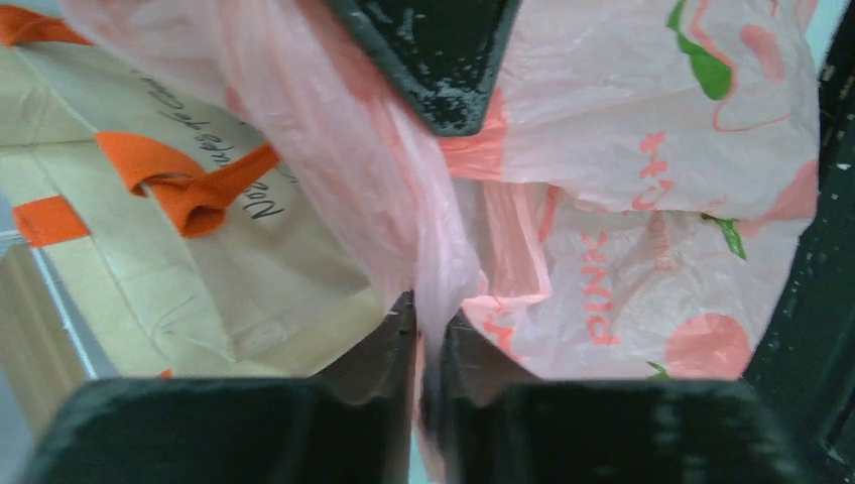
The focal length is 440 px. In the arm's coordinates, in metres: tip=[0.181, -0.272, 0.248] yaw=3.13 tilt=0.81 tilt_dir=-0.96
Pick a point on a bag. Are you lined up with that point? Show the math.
Bag: at (111, 140)
Where the gripper would land if it went straight down: (433, 293)
Offset right in the picture: about -0.180 m
Offset up in the picture: about 0.053 m
Picture right, in the arm's axes = (cos(yaw), sin(yaw)) = (cos(3.13), sin(3.13)) = (-1.000, 0.012)
Picture up, in the arm's axes = (-sin(yaw), cos(yaw)) = (-0.012, -1.000)
Move = offset right * picture right + offset up * picture up = -0.180 * (-1.000, 0.012) + 0.053 * (-0.012, -1.000) = (0.179, -0.055) m
New position = tip + move = (0.181, -0.272) + (0.179, -0.055) = (0.360, -0.327) m
Distance to move = sqrt(0.179^2 + (-0.055)^2) = 0.187 m
Lined up (within 0.02 m)? 0.187 >= 0.02, so no
